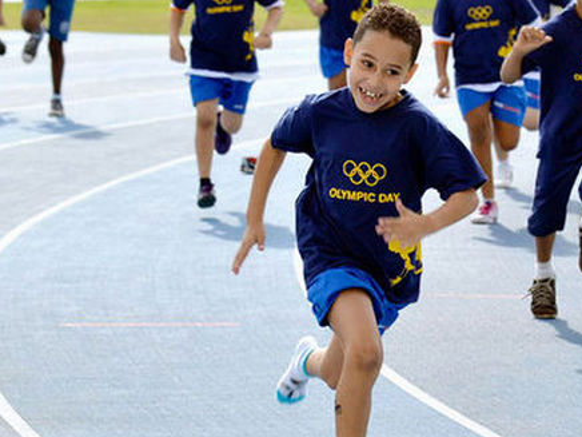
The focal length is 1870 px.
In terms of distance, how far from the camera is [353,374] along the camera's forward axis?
21.2ft

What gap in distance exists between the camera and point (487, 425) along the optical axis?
7.99 metres

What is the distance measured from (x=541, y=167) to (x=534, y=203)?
22 cm

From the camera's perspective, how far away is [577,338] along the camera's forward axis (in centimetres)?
968

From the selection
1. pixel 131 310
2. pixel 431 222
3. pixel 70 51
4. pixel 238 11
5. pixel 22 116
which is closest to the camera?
pixel 431 222

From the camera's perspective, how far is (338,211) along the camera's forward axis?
6.78 meters

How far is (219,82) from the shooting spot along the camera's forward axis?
13.9m

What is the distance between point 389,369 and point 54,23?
10.3 m

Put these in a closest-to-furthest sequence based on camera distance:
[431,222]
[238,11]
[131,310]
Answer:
1. [431,222]
2. [131,310]
3. [238,11]

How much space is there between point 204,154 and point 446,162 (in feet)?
23.7

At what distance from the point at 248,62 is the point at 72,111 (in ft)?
20.6

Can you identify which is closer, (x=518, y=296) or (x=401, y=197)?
(x=401, y=197)

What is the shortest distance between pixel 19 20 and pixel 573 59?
20.7 m

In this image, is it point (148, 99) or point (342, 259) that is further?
point (148, 99)

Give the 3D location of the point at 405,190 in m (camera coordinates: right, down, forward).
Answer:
(0.41, -0.10, 6.75)

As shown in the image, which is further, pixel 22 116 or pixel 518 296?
pixel 22 116

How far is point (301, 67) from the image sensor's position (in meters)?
24.1

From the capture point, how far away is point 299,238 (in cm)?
695

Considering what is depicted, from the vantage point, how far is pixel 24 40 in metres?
27.0

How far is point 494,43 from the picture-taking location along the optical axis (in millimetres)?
12770

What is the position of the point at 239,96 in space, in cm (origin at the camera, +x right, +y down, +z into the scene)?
(-38, -91, 1406)

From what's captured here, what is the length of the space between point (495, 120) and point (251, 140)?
4.67 metres

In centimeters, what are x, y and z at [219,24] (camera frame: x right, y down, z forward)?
(-52, -141, 1372)
